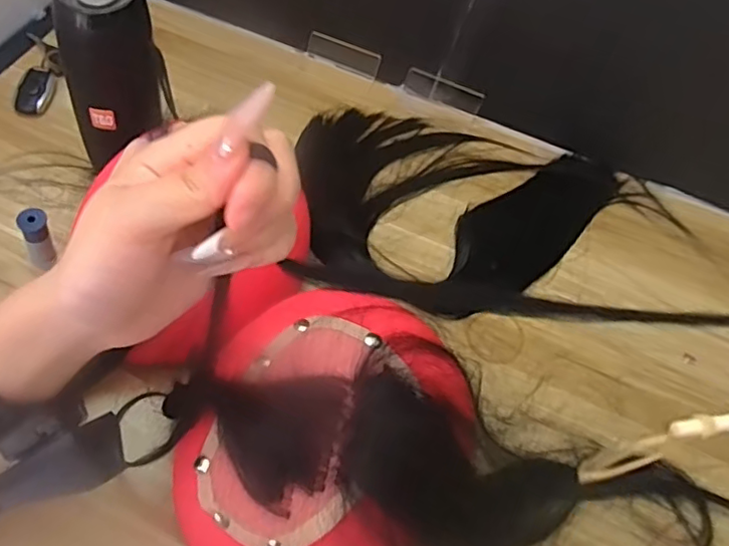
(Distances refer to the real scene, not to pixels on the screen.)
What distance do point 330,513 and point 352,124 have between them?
1.353 feet

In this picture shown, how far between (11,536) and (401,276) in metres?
0.342

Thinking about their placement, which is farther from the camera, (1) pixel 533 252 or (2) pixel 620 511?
(1) pixel 533 252

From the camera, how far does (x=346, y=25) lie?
0.637m

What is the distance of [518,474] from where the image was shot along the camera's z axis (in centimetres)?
43.8

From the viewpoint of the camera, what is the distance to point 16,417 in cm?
25.9

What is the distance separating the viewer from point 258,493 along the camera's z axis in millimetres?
309

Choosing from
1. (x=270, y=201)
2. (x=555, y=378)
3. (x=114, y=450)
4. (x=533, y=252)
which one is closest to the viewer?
(x=270, y=201)

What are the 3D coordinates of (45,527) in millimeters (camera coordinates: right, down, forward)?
(-197, 157, 346)

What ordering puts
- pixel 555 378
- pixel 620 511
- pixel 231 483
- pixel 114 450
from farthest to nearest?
pixel 555 378 > pixel 620 511 > pixel 231 483 > pixel 114 450

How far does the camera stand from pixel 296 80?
63.6cm

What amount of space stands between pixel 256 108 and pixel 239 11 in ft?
1.657

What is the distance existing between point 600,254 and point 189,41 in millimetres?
453

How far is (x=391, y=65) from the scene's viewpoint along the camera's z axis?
64.8 centimetres

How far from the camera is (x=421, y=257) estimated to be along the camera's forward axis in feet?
1.768

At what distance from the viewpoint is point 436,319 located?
509 mm

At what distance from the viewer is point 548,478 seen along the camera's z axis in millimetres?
446

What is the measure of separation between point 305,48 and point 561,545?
1.695 feet

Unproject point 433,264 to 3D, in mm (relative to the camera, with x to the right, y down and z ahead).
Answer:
(54, -9, 538)

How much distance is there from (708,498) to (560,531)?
0.387 feet

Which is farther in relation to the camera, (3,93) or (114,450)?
(3,93)

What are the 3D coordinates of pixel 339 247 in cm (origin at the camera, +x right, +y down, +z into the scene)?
(-2.5, -2.3, 52.1)
